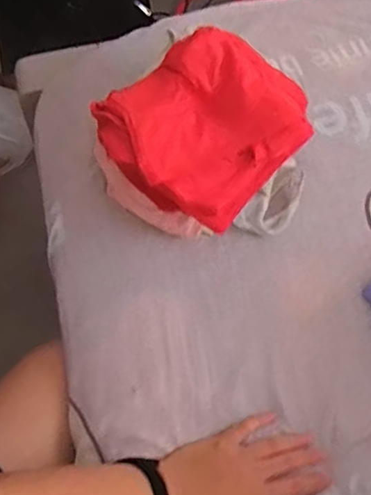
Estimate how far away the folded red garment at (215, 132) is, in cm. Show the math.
Edges: (257, 52), (122, 207)
Physical span: about 20.1 cm
Span in the image = sqrt((257 - 122)^2 + (207 - 52)^2) = 206 px
Focal length: about 540 px
Distance = focal length * physical span / span in the image = 540 * 20.1 / 206 = 52.7 cm
